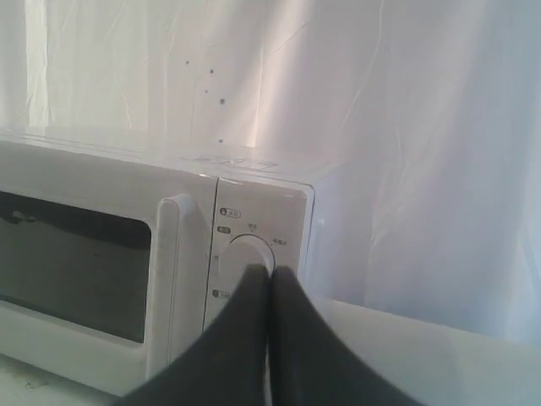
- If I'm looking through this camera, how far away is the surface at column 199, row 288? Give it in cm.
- 37.3cm
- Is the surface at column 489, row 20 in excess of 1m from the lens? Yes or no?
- No
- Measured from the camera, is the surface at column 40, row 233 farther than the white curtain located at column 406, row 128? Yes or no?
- No
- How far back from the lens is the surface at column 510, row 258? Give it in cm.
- 71.3cm
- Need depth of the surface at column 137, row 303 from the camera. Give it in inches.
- 15.7in
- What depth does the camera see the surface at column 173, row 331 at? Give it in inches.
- 15.5in
